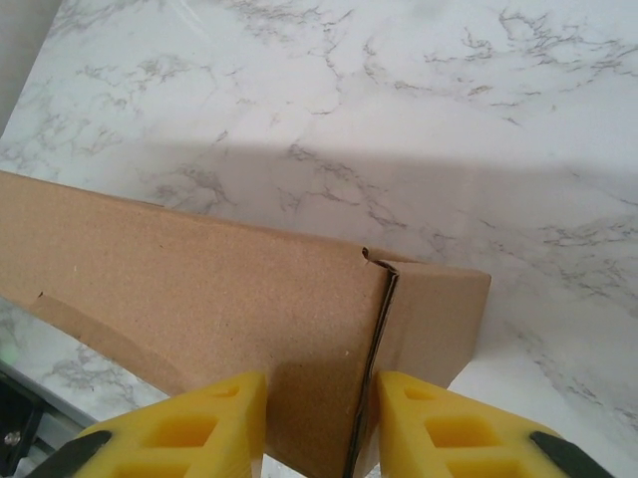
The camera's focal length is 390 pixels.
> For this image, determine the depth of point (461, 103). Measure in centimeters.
The depth is 26.8 cm.
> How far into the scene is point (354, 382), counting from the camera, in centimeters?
Somewhere near 8.1 cm.
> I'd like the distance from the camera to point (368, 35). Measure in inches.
Somewhere near 12.7 in.
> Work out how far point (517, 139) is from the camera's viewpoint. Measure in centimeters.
24.4 cm, roughly.
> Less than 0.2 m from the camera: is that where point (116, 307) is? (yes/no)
yes
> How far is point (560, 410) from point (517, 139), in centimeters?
15.7 cm
